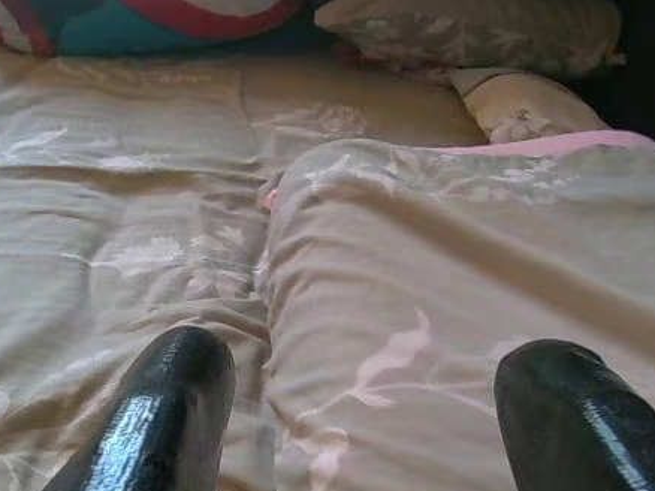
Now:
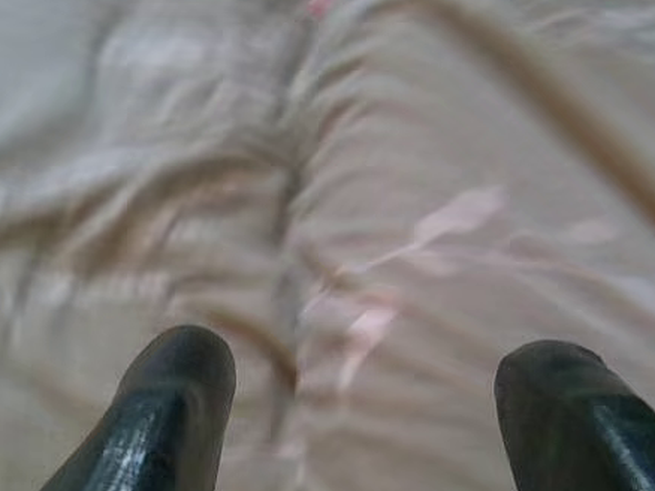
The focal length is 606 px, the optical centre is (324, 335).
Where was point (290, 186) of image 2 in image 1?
[263, 350]
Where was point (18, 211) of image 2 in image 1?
[23, 401]
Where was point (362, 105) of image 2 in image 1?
[310, 275]
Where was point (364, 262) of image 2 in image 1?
[317, 407]
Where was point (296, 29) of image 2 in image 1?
[259, 217]
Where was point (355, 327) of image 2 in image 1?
[316, 464]
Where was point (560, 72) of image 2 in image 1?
[471, 226]
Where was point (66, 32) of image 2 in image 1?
[63, 247]
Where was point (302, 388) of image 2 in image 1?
out of view
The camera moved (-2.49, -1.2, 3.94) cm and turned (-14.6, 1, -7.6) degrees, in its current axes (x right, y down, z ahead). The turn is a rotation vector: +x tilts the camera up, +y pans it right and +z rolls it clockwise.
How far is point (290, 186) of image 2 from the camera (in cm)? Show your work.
Same point in image 1: (263, 350)
Lens distortion: small
With the camera's turn undone = (263, 350) rotated by (14.6, -1, 7.6) degrees = (259, 184)
Parallax in x = 259 - 290 = -31 px
Pixels from centre = 259 - 324 = -65 px
Depth = (focal length * move right - pixels from centre * move ahead) / parallax = (606 * (-2.49) - (-65) * 3.94) / (-31) = (-1508.94 - (-256.1)) / (-31) = -1252.84 / (-31) = 40.4 cm
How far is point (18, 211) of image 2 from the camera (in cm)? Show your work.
Same point in image 1: (23, 401)
Lens distortion: small
With the camera's turn undone = (23, 401) rotated by (14.6, -1, 7.6) degrees = (10, 204)
Parallax in x = 10 - 18 = -8 px, too small to triangulate
Depth by eye: about 34.0 cm
